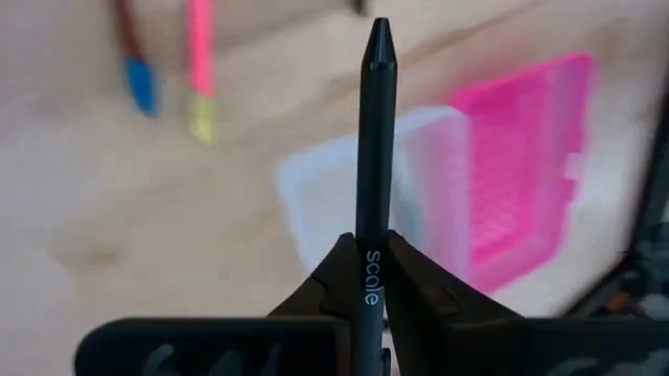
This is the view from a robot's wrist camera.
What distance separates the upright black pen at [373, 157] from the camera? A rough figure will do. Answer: 8 centimetres from the camera.
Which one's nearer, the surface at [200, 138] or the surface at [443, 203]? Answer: Going with the surface at [200, 138].
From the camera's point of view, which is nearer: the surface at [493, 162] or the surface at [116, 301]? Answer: The surface at [116, 301] sits closer.
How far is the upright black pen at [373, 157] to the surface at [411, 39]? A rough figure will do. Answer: 17 centimetres or so.
